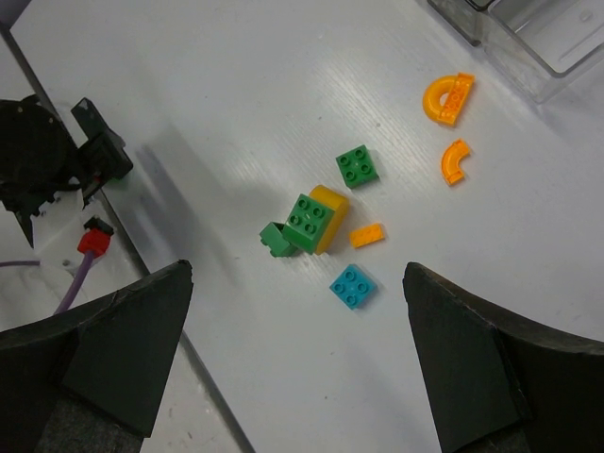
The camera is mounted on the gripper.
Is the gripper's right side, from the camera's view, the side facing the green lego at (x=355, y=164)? Yes.
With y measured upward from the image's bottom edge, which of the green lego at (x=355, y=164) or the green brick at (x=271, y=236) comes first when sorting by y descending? The green lego.
